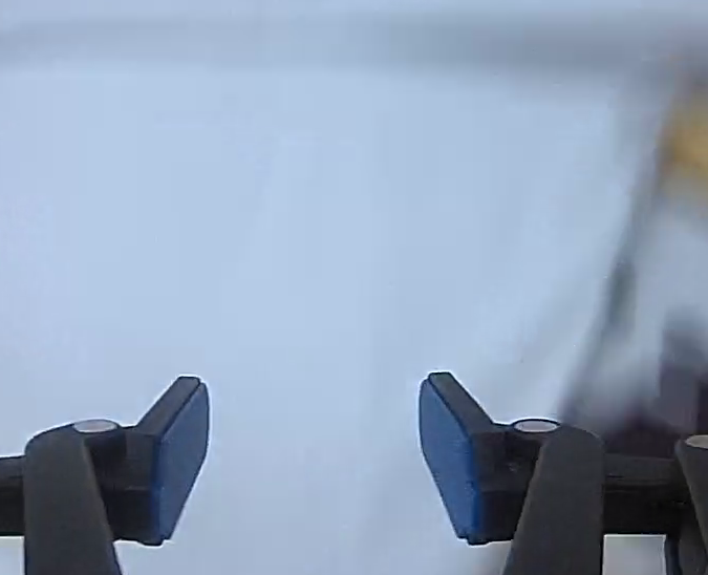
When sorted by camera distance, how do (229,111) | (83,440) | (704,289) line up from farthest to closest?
1. (229,111)
2. (704,289)
3. (83,440)

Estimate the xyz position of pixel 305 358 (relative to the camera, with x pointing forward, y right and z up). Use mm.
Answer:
(276, -17, -25)

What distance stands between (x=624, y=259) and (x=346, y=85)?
0.129 meters

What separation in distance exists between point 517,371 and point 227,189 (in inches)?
5.43

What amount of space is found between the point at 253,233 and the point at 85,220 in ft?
0.288

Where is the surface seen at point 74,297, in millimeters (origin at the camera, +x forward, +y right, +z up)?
(322, -120, -6)

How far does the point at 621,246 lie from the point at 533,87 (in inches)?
2.70

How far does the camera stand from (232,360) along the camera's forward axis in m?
0.286

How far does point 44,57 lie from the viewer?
37.8 cm

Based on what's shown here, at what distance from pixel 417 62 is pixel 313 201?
0.068 metres

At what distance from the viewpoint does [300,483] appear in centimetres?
26.2

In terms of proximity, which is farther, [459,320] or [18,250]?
[18,250]

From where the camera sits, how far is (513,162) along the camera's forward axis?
0.883 feet

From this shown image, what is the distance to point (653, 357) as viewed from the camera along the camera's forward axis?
23.6 centimetres

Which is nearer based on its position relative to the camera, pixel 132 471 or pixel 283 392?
pixel 132 471

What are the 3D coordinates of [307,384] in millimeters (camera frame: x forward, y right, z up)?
(272, -16, -34)

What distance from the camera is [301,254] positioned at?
0.289 m

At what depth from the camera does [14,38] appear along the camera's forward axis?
15.52 inches

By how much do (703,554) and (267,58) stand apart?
11.40 inches

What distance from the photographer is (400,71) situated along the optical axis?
29.6 cm

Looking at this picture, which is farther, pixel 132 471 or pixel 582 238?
pixel 582 238

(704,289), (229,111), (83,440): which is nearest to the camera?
(83,440)

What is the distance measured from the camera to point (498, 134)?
0.274 metres
